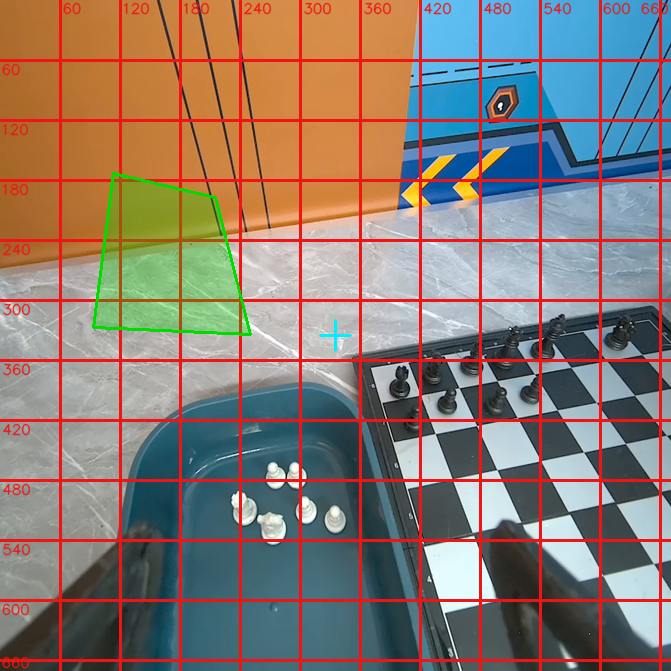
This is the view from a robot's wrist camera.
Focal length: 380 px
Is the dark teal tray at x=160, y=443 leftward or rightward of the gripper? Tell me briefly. Confirmed: left.
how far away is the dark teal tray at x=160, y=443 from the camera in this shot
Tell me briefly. Close to 27.2 cm.
